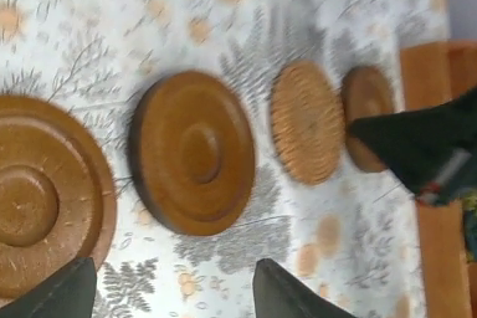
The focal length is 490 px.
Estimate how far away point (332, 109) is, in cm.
43.9
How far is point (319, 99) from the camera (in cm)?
42.7
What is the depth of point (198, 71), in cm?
31.6
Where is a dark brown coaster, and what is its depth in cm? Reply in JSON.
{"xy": [368, 95], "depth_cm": 48.1}
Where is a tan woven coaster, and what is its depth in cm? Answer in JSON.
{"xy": [307, 113], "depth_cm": 41.2}
